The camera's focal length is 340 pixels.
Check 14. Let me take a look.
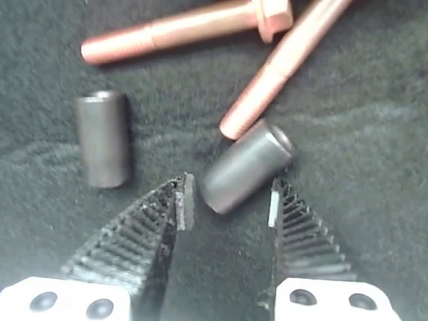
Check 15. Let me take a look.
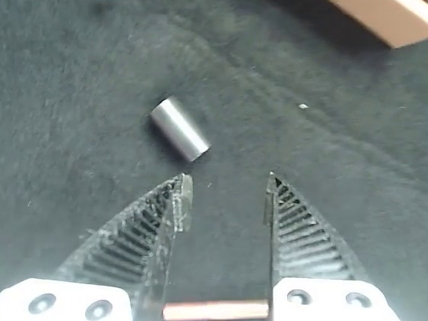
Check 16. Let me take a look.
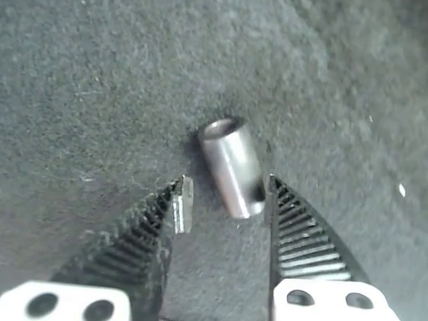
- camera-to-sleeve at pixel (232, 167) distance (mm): 119
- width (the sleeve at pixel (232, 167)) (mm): 18
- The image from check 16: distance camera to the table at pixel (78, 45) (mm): 120
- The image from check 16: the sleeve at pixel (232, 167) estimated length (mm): 38
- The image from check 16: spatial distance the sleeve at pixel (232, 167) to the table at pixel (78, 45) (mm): 68
